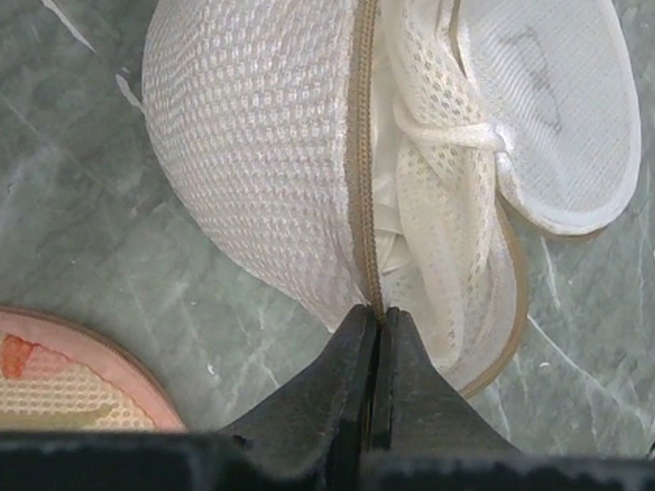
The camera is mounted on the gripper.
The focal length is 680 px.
[request] I'd like the distance from the camera to pixel (14, 264).
[reply] The camera is 25.3cm from pixel (14, 264).
[request] I'd like the distance from the camera to pixel (147, 424).
[reply] The camera is 24.2cm from pixel (147, 424).
[request] I'd like the distance from the camera to pixel (21, 187).
[reply] The camera is 25.5cm from pixel (21, 187).
